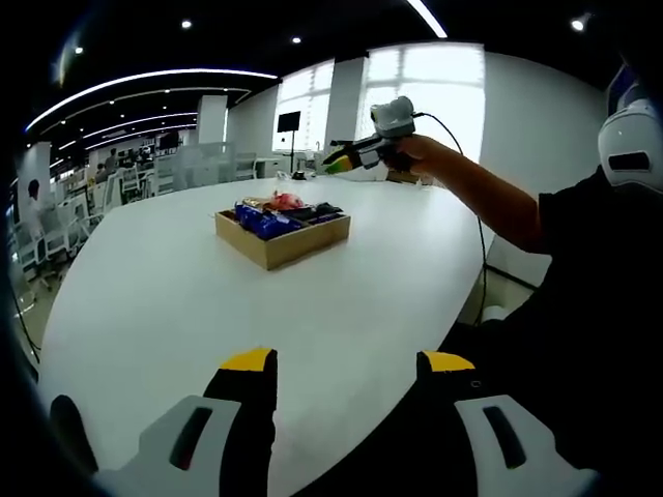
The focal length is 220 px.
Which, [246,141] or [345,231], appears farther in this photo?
[246,141]

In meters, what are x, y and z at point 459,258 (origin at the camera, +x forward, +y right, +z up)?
(0.412, 0.244, -0.014)

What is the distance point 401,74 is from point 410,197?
2331 mm

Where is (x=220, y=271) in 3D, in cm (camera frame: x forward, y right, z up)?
(28.6, -18.4, -3.0)

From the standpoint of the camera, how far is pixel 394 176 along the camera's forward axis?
5.887 feet

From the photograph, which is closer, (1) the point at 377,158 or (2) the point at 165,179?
(1) the point at 377,158

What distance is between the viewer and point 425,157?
346mm

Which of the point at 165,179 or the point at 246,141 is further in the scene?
the point at 246,141

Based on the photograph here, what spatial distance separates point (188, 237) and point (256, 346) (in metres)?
0.335

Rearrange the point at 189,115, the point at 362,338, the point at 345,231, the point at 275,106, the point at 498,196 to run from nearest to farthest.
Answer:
the point at 362,338 → the point at 498,196 → the point at 345,231 → the point at 275,106 → the point at 189,115

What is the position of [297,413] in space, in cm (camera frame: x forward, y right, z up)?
(12.8, -3.5, -12.3)

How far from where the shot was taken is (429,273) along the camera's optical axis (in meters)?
0.344

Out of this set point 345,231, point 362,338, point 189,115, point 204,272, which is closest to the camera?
point 362,338

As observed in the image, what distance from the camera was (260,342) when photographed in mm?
188

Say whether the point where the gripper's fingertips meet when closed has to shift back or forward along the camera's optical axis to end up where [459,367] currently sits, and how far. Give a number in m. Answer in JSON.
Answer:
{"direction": "back", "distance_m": 0.046}

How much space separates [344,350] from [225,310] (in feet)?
0.467

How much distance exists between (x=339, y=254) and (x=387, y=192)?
2.550ft

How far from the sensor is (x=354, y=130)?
9.012 feet

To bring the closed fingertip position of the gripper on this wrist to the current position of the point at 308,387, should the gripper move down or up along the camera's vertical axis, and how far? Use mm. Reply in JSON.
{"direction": "down", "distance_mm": 61}

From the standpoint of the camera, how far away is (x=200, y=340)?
6.75 inches

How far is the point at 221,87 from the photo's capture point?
10.822ft

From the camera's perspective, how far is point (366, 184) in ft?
3.967

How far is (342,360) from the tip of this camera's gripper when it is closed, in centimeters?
7.6

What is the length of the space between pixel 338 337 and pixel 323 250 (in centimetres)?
20.1

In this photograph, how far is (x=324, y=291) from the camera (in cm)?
27.7

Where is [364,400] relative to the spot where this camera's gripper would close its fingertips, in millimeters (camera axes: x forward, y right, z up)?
(21, 19, -70)

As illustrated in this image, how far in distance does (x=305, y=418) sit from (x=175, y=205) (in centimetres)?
79.7
